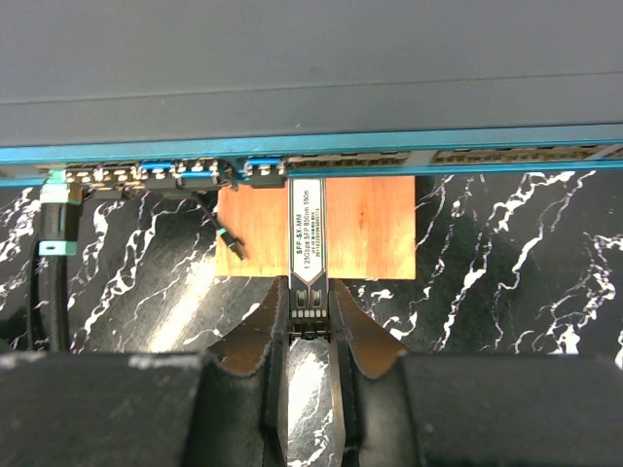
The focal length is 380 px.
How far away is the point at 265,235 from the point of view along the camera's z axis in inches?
16.83

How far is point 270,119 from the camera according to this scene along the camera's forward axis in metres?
0.12

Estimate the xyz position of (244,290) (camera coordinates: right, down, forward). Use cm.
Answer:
(-8.0, 6.0, 43.5)

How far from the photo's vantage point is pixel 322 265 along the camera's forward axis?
0.13m

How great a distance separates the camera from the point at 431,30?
120 millimetres

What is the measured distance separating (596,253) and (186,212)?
46.9 cm

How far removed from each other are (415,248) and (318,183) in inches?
12.54

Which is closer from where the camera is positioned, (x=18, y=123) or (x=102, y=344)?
(x=18, y=123)

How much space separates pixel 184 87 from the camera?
0.13 metres

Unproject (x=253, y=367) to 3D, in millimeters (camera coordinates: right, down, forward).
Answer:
(-11, 23, 68)

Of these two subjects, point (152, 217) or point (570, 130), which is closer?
point (570, 130)

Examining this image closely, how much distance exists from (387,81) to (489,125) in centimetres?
3.4

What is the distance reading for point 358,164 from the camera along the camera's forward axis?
0.487 feet

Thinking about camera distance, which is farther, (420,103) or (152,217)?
(152,217)

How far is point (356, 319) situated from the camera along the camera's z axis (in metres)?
0.10

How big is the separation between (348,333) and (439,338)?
36.4cm

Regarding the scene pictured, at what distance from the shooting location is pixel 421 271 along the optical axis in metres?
0.43
